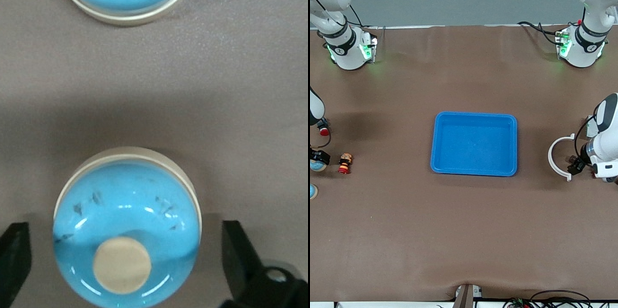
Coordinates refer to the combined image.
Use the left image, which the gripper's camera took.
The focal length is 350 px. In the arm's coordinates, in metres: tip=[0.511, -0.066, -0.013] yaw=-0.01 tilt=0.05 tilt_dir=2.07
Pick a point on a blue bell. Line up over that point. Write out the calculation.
Blue bell: pixel (126, 241)
Where the gripper would land: (125, 230)
Offset right in the picture ≈ 0.004 m
Offset up in the picture ≈ 0.016 m (as if seen from straight overhead; perspective puts the point's pixel below the landing spot)
Picture right, in the arm's axes = (cos(yaw), sin(yaw)) = (cos(-0.01), sin(-0.01)) = (1.000, -0.010)
Picture up, in the arm's axes = (-sin(yaw), cos(yaw)) = (0.010, 1.000)
Move = offset right × picture right + offset up × picture up = 0.004 × (1.000, -0.010) + 0.016 × (0.010, 1.000) = (0.004, 0.016) m
Goal = tip + move = (0.511, -0.066) + (0.004, 0.016) = (0.515, -0.050) m
Distance to move = √(0.004² + 0.016²) = 0.016 m
Lined up to begin with (within 0.02 m)? 0.016 < 0.02, so yes
